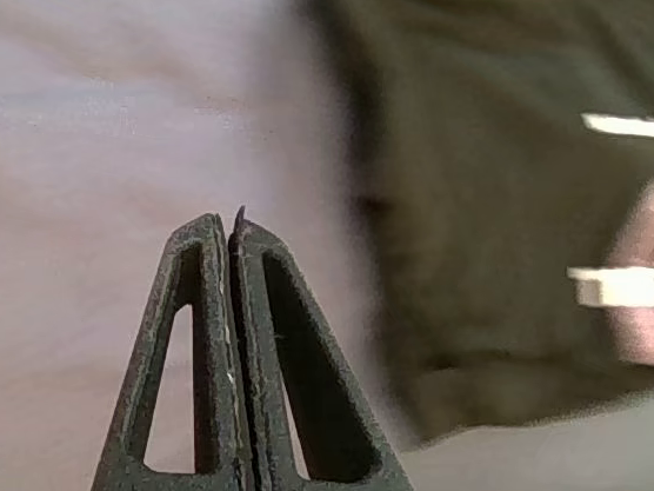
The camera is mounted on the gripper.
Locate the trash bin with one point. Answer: No trash bin in this image
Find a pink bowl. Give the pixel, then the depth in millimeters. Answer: No pink bowl visible
